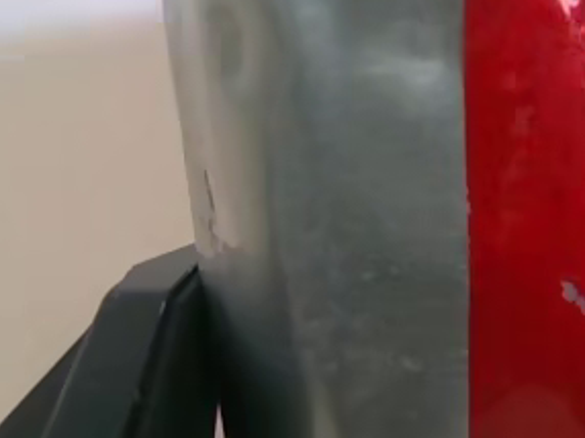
<question>The surface at (563, 250) to the surface at (545, 7), how far? Say it as you would aloud.</question>
<answer>Two centimetres.</answer>
<question>Guess how far the surface at (203, 189) is from the lens. Say it as you would aloud.</question>
<answer>Seven centimetres.</answer>
<question>How far is the surface at (226, 172) from me, looking through this camera? Say it as you would aloud.</question>
<answer>Seven centimetres.</answer>
<question>Has the surface at (545, 7) got more than 4 centimetres of space between it and the camera?</question>
<answer>Yep.</answer>
<question>From this vantage point, how far off is the surface at (430, 377)? Say it as you would aloud.</question>
<answer>Seven centimetres.</answer>
<question>The surface at (226, 172) from the surface at (275, 377), distance? Say it as you would aloud.</question>
<answer>Two centimetres.</answer>
<question>Is the camera more than 8 centimetres away from the surface at (342, 258)?</question>
<answer>Nope.</answer>
<question>What is the distance between the camera and the surface at (563, 250)? Say it as you would aloud.</question>
<answer>Six centimetres.</answer>
